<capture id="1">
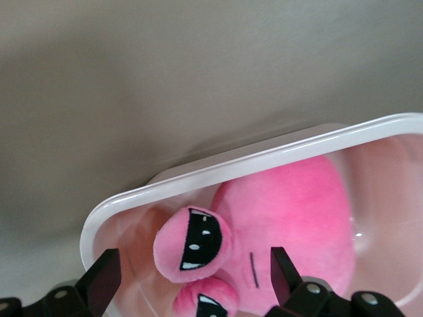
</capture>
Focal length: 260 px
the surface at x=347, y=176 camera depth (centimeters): 33.8
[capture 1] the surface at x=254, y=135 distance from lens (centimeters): 32.8
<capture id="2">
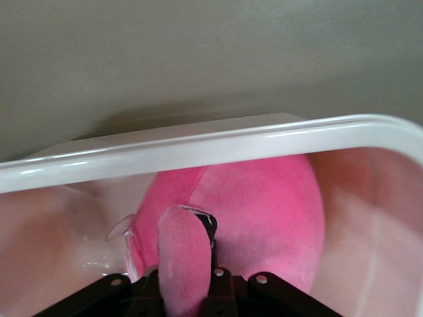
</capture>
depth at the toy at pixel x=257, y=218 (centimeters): 16.4
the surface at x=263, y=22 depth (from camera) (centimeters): 22.1
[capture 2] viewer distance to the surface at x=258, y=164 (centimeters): 17.2
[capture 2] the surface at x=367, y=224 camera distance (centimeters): 19.9
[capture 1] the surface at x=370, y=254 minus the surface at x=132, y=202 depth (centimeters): 12.4
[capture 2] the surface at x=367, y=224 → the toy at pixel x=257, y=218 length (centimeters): 10.0
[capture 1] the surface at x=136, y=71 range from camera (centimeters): 31.2
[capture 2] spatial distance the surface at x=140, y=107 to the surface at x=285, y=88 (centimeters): 13.9
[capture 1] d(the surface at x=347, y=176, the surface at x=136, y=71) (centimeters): 30.4
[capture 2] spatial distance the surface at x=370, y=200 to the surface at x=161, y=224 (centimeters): 15.8
